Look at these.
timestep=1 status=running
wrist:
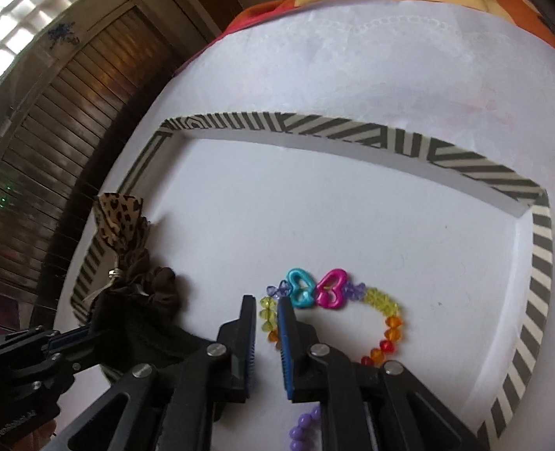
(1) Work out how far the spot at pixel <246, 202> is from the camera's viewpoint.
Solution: It's about 17.4 centimeters away.
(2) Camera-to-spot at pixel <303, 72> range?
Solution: Estimated at 18.4 centimeters.
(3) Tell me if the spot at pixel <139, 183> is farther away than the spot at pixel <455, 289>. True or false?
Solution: true
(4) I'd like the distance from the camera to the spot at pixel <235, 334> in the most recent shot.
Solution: Approximately 8.7 centimeters.
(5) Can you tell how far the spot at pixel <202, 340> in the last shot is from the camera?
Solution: Estimated at 12.7 centimeters.
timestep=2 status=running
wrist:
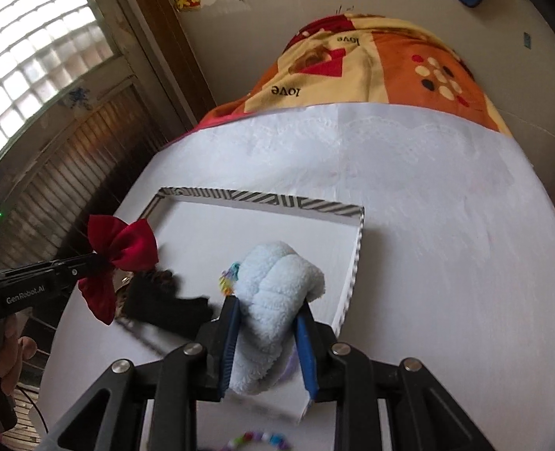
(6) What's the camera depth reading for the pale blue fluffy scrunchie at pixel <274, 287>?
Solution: Looks like 10.9 centimeters.
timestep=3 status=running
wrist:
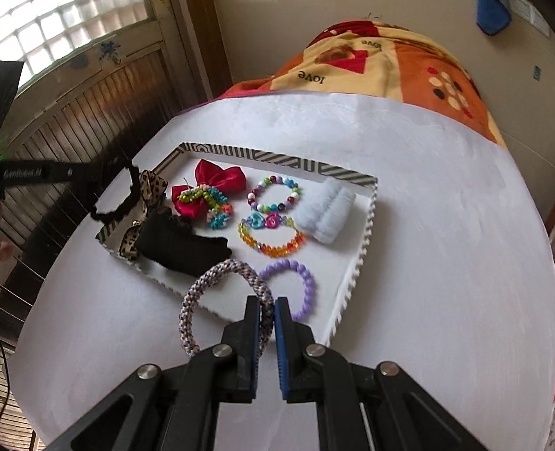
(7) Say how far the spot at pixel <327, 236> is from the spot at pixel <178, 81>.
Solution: Roughly 66.4 centimeters in a straight line.
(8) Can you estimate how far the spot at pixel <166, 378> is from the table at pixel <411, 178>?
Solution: The distance is about 37.5 centimeters.
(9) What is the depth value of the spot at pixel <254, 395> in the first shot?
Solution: Roughly 11.5 centimeters from the viewpoint.
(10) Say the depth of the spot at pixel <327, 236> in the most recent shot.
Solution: It's roughly 24.9 centimeters from the lens.
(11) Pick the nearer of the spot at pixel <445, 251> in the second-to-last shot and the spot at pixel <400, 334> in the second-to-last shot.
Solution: The spot at pixel <400, 334> in the second-to-last shot, by the look of it.
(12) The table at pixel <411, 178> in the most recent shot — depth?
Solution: It's about 32.0 centimeters away.
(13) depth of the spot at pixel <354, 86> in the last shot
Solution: Depth: 38.0 centimeters.
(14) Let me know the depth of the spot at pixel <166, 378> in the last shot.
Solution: Approximately 6.3 centimeters.
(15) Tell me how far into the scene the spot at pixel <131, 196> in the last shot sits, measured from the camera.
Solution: That's 20.8 centimeters.
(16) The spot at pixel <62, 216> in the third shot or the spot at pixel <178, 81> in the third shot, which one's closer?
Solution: The spot at pixel <62, 216> in the third shot is closer to the camera.
